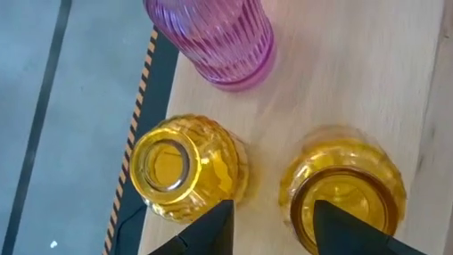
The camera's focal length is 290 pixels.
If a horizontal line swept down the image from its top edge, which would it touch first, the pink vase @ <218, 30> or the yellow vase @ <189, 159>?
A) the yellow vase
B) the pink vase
B
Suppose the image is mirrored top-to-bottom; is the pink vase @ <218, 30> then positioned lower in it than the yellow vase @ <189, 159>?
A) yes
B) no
A
